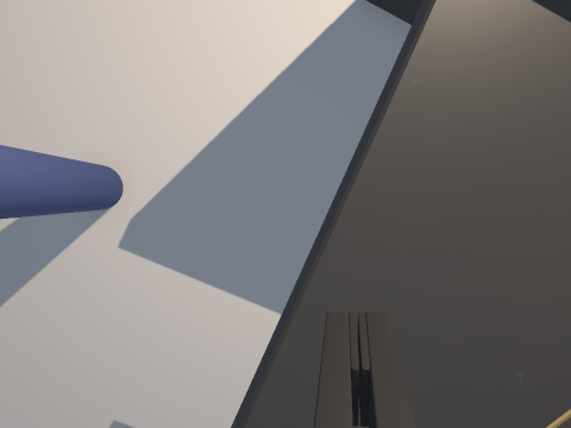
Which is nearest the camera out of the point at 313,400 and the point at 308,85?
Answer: point at 313,400
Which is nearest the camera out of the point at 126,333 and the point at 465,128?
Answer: point at 465,128
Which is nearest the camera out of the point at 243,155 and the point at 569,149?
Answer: point at 569,149
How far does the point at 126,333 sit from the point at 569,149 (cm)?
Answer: 90.0
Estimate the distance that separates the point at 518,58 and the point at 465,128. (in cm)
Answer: 4.9
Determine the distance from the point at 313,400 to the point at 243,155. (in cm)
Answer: 75.1
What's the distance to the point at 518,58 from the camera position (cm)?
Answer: 23.8
